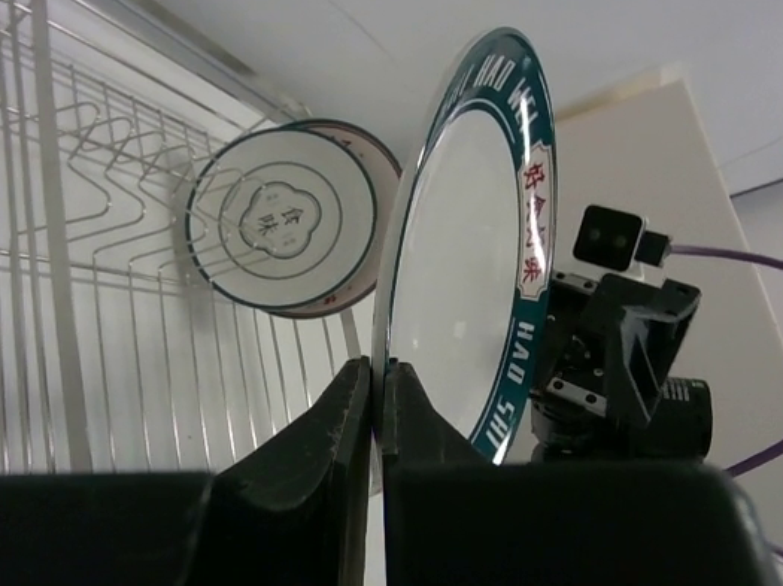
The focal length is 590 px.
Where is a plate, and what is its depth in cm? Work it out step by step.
Location: (282, 206)
Endpoints: (213, 286), (348, 151)
Size in pixels = √((348 - 213)² + (286 - 151)²) = 191 px
Real size ≈ 17.9 cm
Depth = focal length × real size / size in pixels = 590 × 17.9 / 191 = 55.3 cm
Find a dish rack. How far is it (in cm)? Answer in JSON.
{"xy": [133, 370], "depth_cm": 46.0}
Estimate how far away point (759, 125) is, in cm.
125.5
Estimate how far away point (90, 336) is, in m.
0.43
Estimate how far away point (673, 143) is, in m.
1.02
